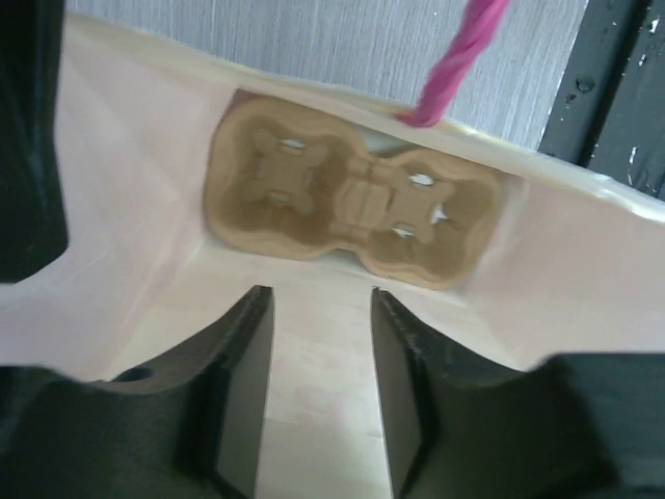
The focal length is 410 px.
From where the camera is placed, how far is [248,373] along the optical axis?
0.110m

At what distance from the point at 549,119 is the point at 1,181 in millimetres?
364

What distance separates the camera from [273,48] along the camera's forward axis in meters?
0.333

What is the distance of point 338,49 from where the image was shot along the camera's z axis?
32.8 cm

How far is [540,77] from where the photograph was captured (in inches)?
12.49

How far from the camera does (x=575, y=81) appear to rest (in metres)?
0.321

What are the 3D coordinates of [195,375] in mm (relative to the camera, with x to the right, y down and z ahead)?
(-24, 22, 72)

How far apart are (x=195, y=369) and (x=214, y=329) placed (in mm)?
27

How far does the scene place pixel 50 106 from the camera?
6.3cm

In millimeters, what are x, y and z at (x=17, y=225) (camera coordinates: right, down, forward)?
(-53, -4, 68)

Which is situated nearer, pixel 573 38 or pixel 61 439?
pixel 61 439

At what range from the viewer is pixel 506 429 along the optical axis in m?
0.049

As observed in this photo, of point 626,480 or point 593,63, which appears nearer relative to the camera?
point 626,480

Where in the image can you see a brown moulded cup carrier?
[348,198]

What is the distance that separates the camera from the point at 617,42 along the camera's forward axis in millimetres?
310

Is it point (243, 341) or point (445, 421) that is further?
point (243, 341)

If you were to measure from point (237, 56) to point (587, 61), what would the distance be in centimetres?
28.0

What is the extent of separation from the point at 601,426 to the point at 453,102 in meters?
0.332
